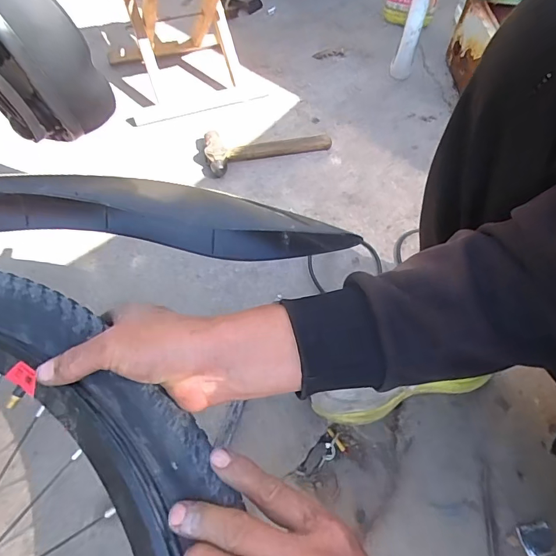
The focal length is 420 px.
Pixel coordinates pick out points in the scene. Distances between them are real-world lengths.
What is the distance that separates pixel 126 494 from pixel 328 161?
67.6 cm

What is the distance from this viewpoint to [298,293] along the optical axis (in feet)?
2.124

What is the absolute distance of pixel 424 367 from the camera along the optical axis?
29.2 centimetres

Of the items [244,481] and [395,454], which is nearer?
[244,481]

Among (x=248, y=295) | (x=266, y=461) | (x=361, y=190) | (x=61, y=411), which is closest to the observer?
(x=61, y=411)

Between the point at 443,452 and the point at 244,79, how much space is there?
2.642 feet

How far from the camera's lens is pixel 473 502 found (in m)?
0.526

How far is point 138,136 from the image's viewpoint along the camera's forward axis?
836 mm

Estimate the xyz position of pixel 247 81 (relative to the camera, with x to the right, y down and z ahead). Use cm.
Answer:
(-6.9, -44.5, 90.7)

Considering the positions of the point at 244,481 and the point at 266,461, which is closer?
the point at 244,481

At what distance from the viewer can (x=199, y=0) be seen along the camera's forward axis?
0.757 meters

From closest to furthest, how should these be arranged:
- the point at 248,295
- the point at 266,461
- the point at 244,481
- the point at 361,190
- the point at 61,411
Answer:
the point at 244,481 → the point at 61,411 → the point at 266,461 → the point at 248,295 → the point at 361,190

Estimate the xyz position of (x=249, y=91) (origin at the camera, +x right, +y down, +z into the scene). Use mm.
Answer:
(-62, -412, 885)

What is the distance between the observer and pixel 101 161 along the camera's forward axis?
848 millimetres

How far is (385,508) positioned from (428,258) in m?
0.358

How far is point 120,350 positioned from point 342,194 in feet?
1.885

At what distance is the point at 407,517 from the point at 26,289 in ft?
1.559

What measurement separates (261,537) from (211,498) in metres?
0.045

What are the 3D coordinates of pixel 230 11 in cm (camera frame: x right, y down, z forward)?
(-12.6, -71.4, 105.9)

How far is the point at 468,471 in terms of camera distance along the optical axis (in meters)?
0.548

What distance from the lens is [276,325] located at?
11.33 inches

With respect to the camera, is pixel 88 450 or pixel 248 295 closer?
pixel 88 450

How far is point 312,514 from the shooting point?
26.3 cm
